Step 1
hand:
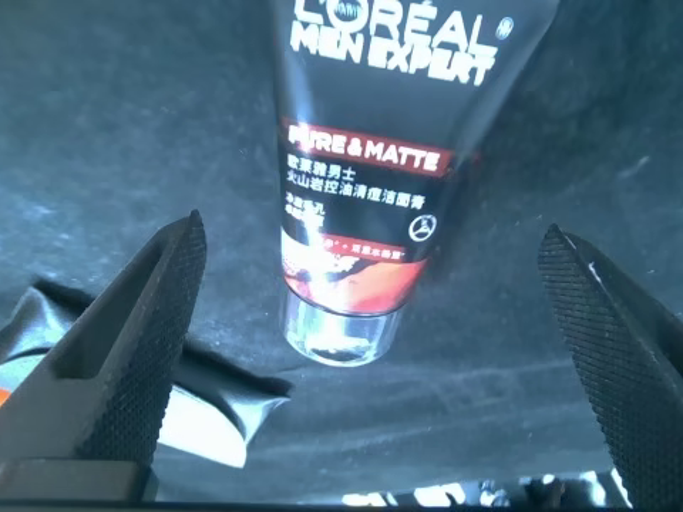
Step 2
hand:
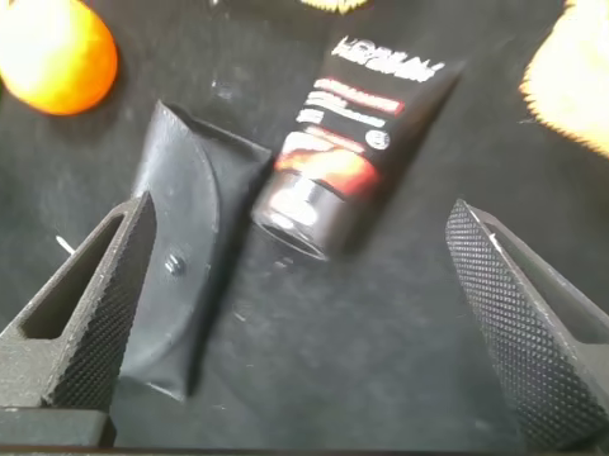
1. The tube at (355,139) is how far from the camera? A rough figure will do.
Approximately 205 millimeters.
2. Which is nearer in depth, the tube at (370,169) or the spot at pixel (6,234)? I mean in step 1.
The tube at (370,169).
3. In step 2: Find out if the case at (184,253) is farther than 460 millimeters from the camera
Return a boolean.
False
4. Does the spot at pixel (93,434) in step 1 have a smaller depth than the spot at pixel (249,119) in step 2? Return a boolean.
True
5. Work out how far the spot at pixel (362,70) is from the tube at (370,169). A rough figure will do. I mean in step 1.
Approximately 27 millimeters.
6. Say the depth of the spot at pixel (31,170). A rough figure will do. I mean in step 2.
Approximately 296 millimeters.
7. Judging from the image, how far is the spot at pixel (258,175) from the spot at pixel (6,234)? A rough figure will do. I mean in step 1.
Approximately 140 millimeters.
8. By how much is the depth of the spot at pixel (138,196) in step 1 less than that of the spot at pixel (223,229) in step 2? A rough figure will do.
45 millimeters.
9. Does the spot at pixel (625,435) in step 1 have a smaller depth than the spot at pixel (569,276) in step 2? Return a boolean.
True
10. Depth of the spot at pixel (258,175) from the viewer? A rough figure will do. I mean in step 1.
Approximately 172 millimeters.
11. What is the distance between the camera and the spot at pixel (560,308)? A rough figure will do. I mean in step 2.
Approximately 99 millimeters.
